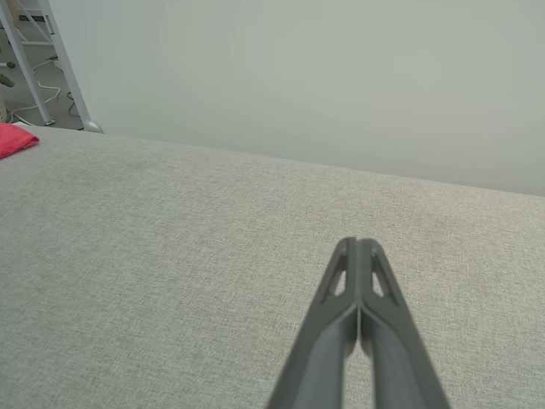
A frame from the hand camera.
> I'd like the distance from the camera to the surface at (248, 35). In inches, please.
The depth is 24.1 in.
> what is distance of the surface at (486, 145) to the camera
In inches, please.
Somewhere near 21.2 in.
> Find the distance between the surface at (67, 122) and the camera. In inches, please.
It's roughly 59.4 in from the lens.
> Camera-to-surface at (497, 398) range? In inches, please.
Estimated at 7.8 in.
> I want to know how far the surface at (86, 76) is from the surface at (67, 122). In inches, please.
I get 31.2 in.
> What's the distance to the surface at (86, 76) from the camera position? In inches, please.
Its depth is about 32.0 in.
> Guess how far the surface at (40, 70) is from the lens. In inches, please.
Close to 78.6 in.
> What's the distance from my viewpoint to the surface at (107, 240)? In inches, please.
It's roughly 13.6 in from the lens.
